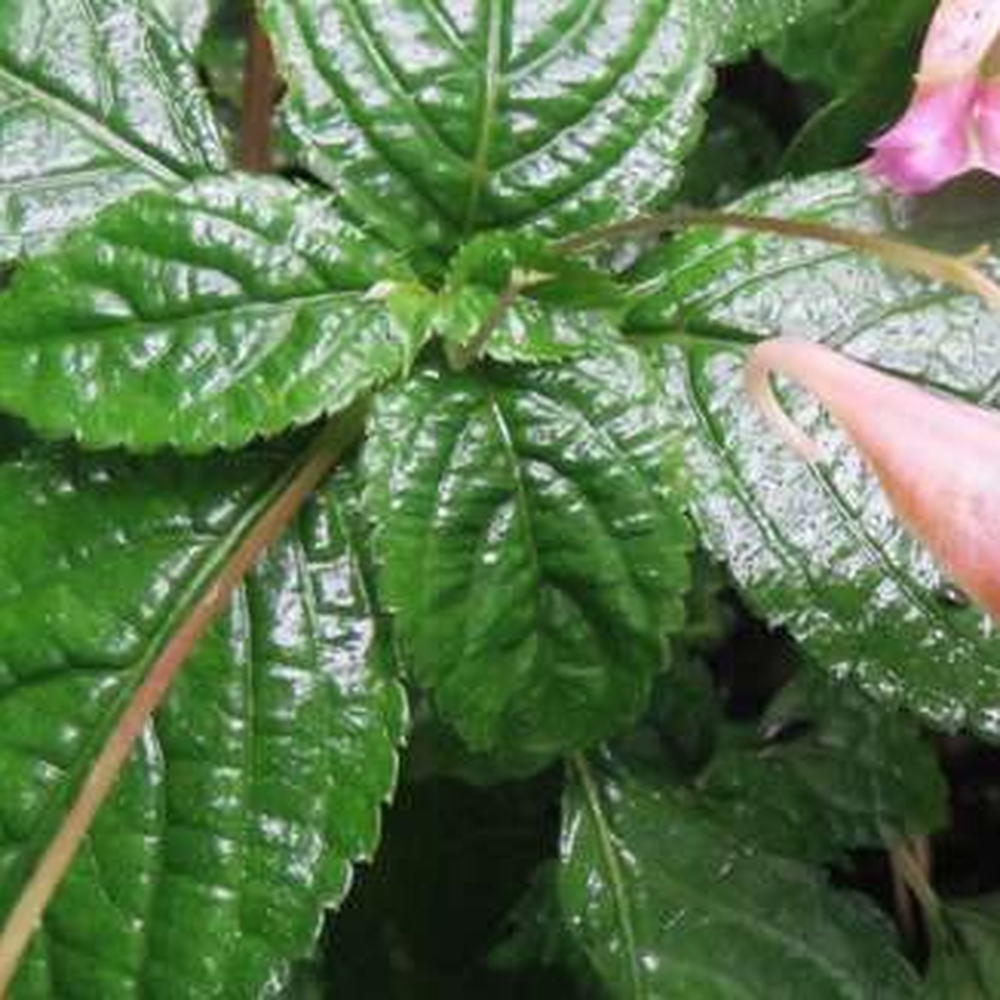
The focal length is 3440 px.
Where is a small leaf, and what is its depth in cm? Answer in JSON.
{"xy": [529, 544], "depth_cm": 26.5}
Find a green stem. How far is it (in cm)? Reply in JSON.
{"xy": [924, 268], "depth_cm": 24.9}
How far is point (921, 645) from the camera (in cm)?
27.2
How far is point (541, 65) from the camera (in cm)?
27.6
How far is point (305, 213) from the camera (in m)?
0.271
